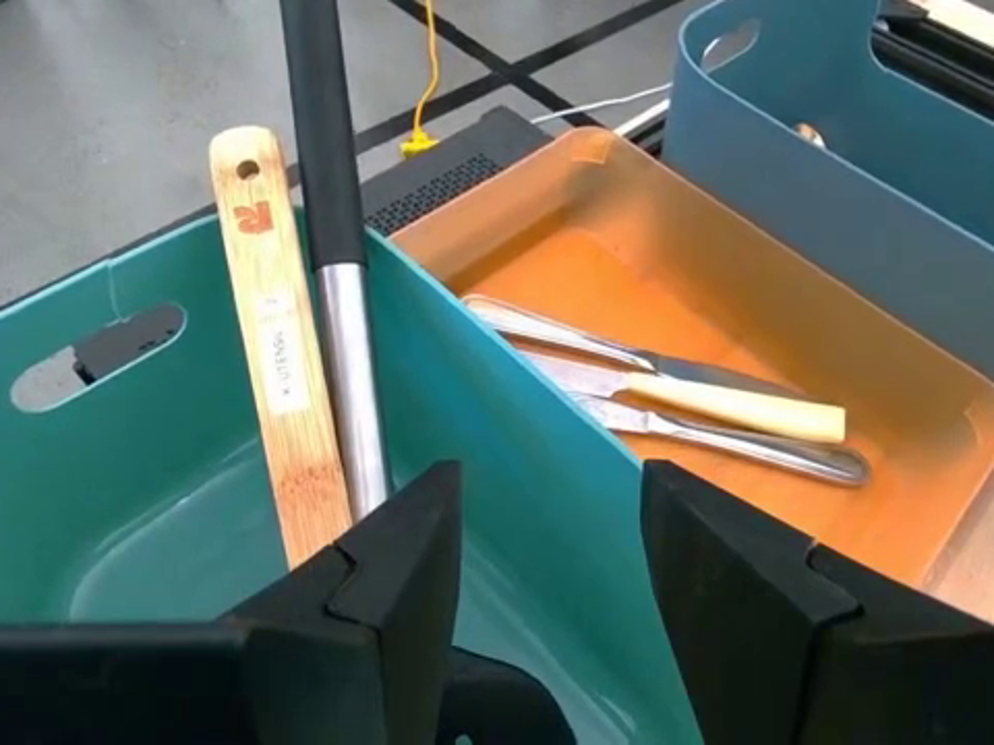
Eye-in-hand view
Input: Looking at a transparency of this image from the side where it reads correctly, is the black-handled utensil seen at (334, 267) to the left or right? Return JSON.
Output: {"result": "left"}
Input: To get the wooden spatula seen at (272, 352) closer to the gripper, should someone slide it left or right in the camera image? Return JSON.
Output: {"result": "right"}
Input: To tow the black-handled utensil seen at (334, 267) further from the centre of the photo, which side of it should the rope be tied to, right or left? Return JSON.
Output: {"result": "left"}
